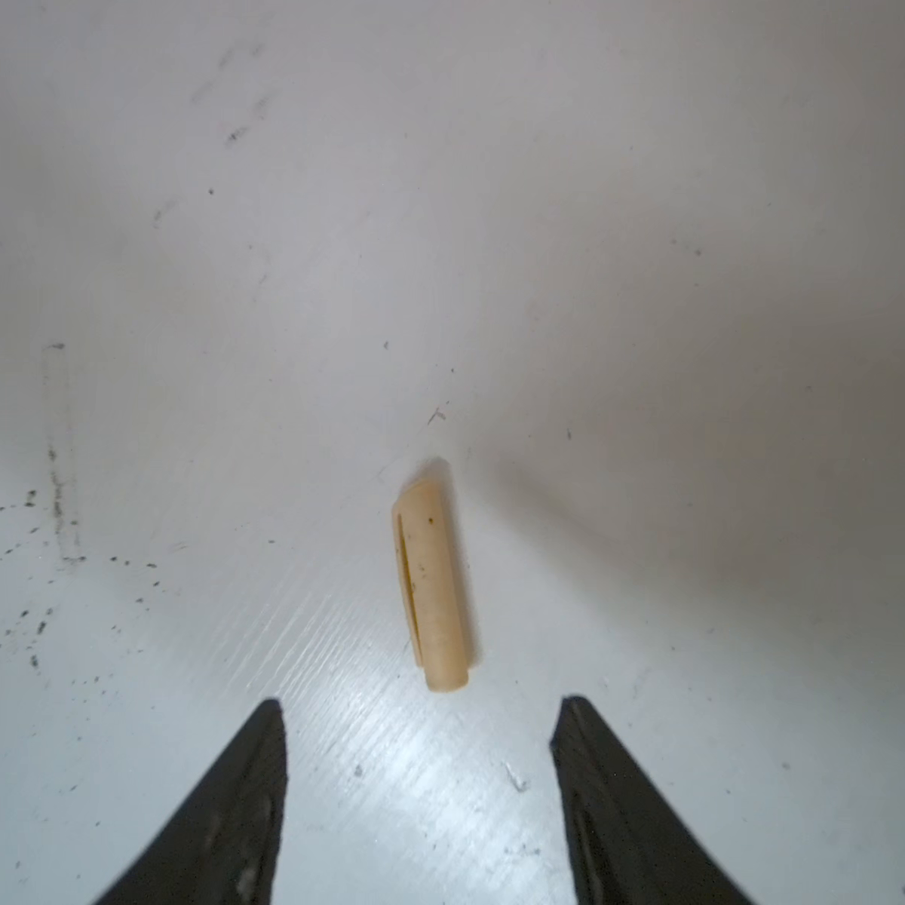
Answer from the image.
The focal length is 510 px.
- Forward gap along the approach axis between gripper tips and the tan pen cap at (429, 578) (centimetres)? Number only.
= 5.6
- For the tan pen cap at (429, 578), what's the left/right correction for the gripper (centimetres)? Number only. Positive means left.
= -0.4
